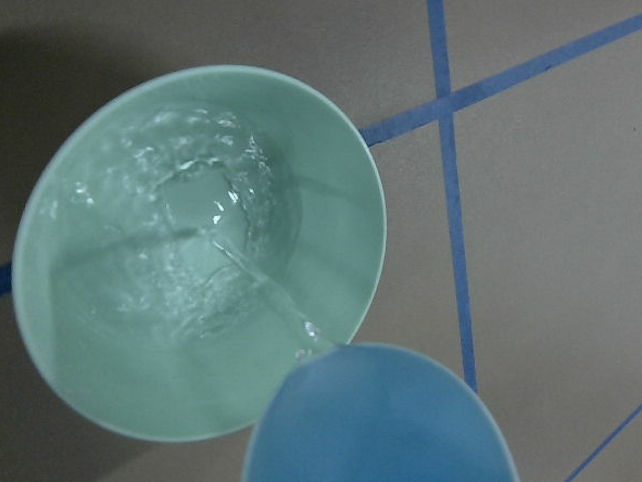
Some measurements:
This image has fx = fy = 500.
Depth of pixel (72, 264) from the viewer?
166 mm
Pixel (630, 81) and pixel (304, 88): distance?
287 mm
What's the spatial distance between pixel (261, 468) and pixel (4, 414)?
92 mm
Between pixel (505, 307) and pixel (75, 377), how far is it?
262 mm
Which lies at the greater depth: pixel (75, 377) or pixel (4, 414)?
pixel (4, 414)
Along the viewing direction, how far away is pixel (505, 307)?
325 mm
